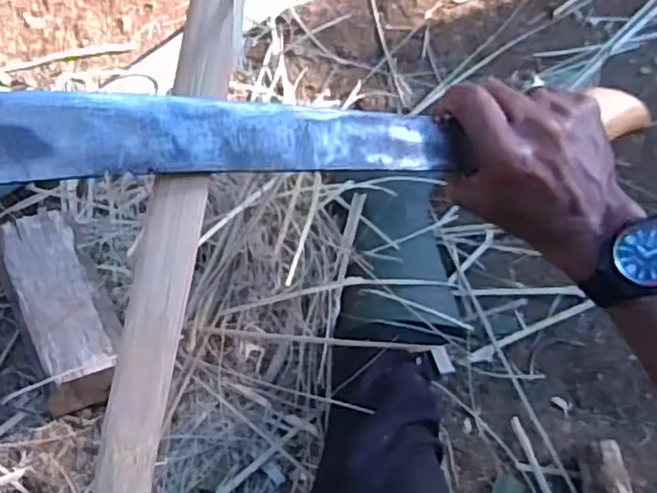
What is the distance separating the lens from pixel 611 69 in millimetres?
1349

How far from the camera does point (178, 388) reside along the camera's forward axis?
2.911ft

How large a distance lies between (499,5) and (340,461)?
41.36 inches

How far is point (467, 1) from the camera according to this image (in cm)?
142.9

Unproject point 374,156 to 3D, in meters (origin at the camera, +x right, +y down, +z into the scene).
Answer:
(0.022, -0.048, 0.377)

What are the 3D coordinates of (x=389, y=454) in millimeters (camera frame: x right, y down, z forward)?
(61, 219, 709)

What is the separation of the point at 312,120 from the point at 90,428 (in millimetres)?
699

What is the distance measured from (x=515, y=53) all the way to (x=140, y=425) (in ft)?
3.956

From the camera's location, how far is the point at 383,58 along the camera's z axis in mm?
1321

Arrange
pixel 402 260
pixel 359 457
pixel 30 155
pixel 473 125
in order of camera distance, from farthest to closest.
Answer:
1. pixel 402 260
2. pixel 359 457
3. pixel 473 125
4. pixel 30 155

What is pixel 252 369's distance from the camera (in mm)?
899

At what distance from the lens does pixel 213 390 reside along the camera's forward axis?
89.5cm

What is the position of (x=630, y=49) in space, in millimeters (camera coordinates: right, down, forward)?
(535, -353, 1362)

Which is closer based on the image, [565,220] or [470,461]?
[565,220]

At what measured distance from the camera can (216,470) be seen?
2.837 ft

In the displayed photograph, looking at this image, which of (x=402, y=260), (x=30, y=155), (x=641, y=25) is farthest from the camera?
(x=641, y=25)

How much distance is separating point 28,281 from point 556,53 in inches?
41.04

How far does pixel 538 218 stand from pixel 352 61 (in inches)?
37.67

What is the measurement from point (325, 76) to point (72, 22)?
1.757ft

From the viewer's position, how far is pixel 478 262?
1102 mm

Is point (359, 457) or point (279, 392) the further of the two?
point (279, 392)

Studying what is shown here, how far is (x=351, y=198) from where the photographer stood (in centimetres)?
103.2
